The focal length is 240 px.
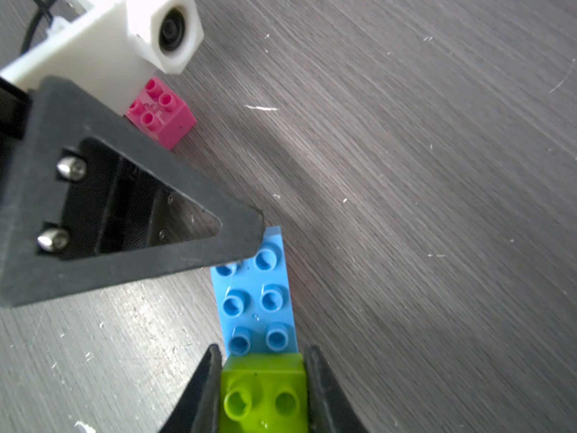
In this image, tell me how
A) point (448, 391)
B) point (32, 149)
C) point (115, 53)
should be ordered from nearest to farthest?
point (32, 149)
point (115, 53)
point (448, 391)

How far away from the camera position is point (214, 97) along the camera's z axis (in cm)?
17.0

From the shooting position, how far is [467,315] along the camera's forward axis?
0.136 meters

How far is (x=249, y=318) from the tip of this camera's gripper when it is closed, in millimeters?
18

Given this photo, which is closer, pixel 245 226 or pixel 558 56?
pixel 245 226

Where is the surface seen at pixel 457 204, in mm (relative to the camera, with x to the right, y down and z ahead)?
(98, -6, 149)

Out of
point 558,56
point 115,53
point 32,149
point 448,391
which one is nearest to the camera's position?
point 32,149

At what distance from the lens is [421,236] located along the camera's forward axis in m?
0.146

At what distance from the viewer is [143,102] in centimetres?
14.9

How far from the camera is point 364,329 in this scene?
0.136 metres

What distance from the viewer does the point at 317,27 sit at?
0.587 ft

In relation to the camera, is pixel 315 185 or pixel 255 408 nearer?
pixel 255 408

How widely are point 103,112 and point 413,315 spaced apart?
0.164m

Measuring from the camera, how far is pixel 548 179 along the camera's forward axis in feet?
0.493

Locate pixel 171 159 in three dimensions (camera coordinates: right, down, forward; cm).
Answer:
(-4.2, -1.9, 8.5)

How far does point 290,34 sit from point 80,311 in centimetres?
22.6

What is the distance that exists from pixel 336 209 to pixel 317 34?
0.121m

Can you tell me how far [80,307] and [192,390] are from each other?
12.3cm

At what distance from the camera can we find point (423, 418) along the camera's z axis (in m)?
0.127

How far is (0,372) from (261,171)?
20.0 cm

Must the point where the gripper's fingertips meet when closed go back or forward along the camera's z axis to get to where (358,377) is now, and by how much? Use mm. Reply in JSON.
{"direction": "forward", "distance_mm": 36}

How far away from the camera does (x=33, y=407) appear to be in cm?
13.2

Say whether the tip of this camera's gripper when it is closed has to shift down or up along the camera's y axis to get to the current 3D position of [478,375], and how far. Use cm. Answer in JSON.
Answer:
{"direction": "down", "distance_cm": 2.4}

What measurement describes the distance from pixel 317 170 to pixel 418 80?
0.088 m

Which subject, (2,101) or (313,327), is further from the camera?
(313,327)

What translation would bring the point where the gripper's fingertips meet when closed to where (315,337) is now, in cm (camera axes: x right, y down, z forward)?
(2.1, 1.2, 4.1)

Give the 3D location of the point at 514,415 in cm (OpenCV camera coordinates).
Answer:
(11.0, 9.1, 12.6)
